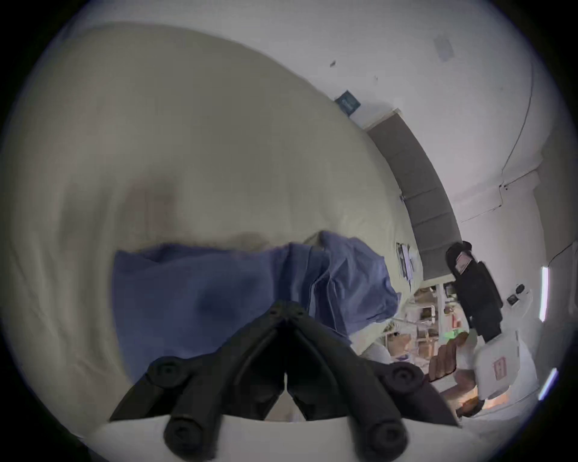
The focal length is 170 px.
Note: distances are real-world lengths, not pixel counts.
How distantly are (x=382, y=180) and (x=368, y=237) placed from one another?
469 millimetres

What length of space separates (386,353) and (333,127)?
2.334 feet

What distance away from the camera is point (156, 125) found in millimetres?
130

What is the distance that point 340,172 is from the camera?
0.398 meters

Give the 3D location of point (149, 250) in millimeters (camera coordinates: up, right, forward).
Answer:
(-15, -113, 107)

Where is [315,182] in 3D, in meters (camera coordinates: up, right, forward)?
(0.089, 0.048, 0.300)

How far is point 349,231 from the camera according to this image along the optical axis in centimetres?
33.4

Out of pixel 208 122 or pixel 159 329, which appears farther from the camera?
pixel 208 122

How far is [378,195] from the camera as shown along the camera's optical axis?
58.0 cm

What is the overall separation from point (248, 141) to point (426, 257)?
1.000m

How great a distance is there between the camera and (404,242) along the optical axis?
66.0 centimetres

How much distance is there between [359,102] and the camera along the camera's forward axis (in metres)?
0.898

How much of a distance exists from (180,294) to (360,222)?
0.378 meters

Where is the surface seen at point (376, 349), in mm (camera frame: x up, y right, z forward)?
(-290, 212, 320)

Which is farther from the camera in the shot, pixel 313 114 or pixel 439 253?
pixel 439 253

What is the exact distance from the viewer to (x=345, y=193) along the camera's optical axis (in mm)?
376

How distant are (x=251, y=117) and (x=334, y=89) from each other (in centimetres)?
95.4

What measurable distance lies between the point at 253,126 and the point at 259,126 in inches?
0.52

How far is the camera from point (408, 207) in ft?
2.750

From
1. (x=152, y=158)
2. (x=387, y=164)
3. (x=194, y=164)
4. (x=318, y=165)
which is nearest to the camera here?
(x=152, y=158)

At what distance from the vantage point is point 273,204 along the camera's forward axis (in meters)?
0.214

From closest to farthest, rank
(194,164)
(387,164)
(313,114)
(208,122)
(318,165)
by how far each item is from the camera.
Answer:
1. (194,164)
2. (208,122)
3. (318,165)
4. (313,114)
5. (387,164)
